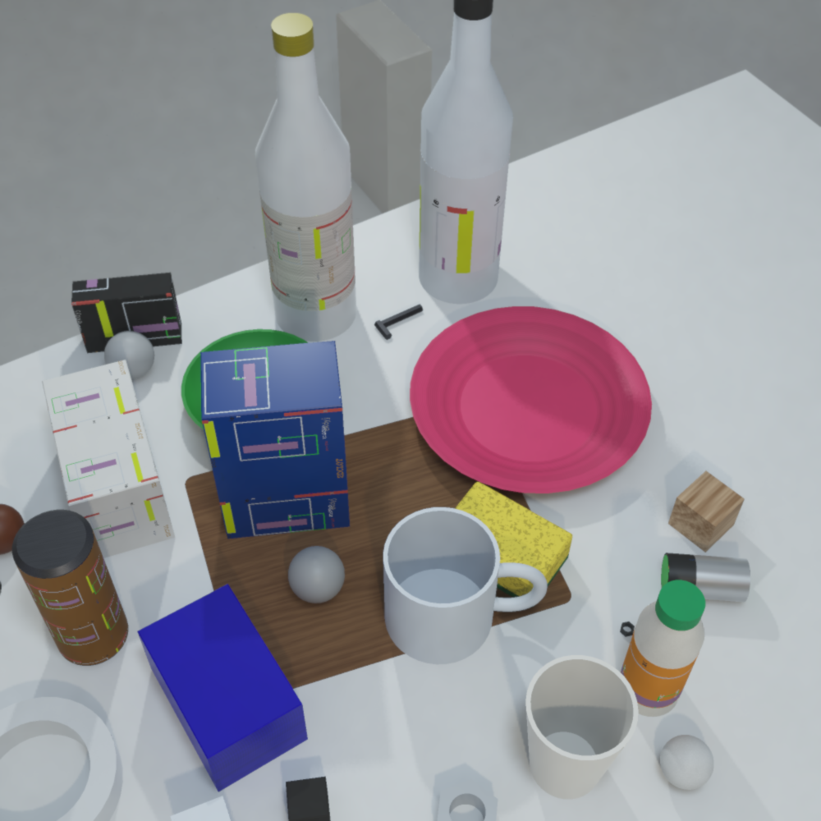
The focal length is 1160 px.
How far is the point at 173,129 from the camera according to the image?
2.583 metres

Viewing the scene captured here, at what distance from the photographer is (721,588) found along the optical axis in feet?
2.842

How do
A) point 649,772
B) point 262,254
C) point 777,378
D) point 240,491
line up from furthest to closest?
point 262,254
point 777,378
point 240,491
point 649,772

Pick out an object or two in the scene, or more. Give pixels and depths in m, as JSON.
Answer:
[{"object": "ball", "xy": [316, 574], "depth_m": 0.854}]

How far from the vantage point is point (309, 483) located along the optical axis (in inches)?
34.38

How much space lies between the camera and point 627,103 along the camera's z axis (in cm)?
265.4

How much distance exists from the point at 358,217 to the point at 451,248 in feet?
4.625

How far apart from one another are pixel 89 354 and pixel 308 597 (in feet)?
1.104

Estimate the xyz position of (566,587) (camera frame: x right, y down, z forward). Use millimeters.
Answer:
(121, 137, 894)

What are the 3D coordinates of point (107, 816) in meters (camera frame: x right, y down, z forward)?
(-0.203, 0.272, 0.775)

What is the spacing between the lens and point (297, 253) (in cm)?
96.7

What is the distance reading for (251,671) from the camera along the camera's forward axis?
0.784 metres

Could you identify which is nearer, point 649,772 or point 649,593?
point 649,772

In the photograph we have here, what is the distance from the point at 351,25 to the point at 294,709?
5.523ft

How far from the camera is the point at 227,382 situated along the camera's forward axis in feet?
2.684

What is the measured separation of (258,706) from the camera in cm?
76.8

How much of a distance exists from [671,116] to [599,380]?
402 mm

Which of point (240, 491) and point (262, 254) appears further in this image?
point (262, 254)
